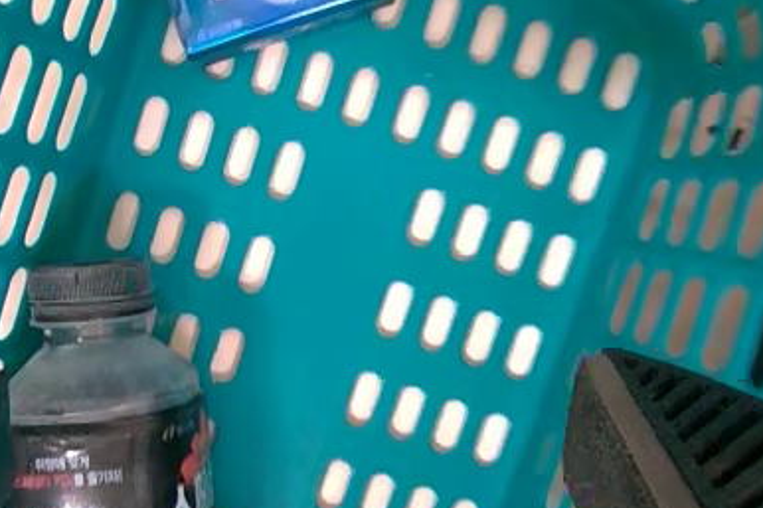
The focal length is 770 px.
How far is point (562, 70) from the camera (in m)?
0.29
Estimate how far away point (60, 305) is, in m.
0.24
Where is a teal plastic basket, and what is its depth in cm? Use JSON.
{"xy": [655, 109], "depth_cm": 28.7}
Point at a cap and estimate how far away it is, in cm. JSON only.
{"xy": [68, 291], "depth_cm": 24.3}
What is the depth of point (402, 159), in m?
0.29
